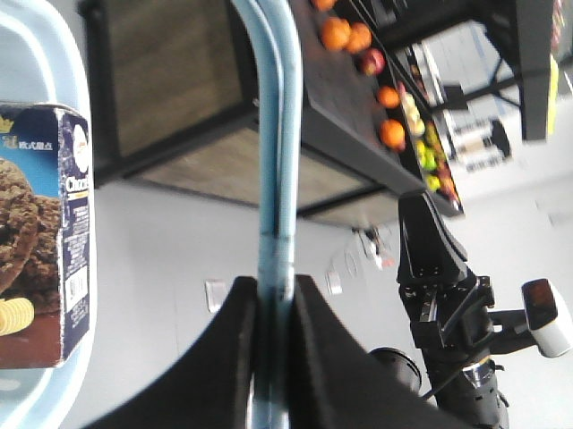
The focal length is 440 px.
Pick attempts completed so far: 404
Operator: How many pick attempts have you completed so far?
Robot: 404 pick attempts
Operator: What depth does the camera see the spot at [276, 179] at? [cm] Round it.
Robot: It's 10 cm away.
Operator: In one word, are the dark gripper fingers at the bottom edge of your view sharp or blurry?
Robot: Blurry
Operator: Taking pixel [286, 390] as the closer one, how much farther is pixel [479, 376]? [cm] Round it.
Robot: Pixel [479, 376] sits 28 cm further back.
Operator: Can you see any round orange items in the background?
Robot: Yes, there are round orange items that look like fruit on display.
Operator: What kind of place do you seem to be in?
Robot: I seem to be in a shop or a mock-up of one, with produce on display and a pale grey floor.
